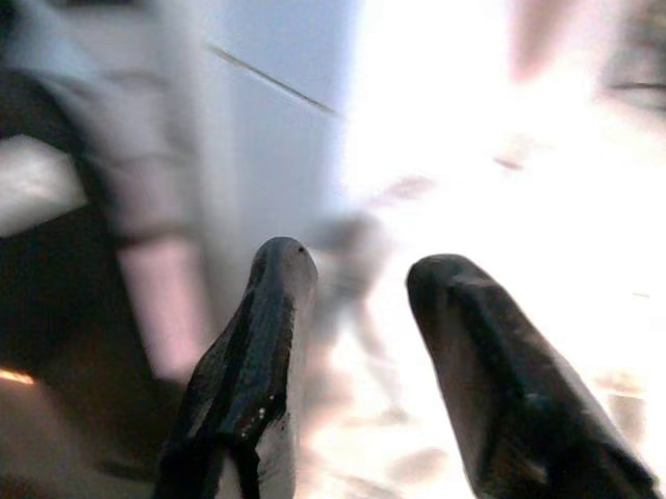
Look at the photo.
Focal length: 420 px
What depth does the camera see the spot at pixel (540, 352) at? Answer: The camera is 62 millimeters from the spot at pixel (540, 352).
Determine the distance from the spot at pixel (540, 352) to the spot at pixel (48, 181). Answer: approx 330 millimeters
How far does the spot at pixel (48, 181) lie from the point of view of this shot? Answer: Approximately 292 millimeters.
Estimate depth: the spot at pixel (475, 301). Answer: It's about 72 millimeters away.
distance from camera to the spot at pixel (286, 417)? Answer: The depth is 58 millimeters.
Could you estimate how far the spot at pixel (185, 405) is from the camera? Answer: It's roughly 60 millimeters from the lens.
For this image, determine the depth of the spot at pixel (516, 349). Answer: I'd estimate 63 millimeters.
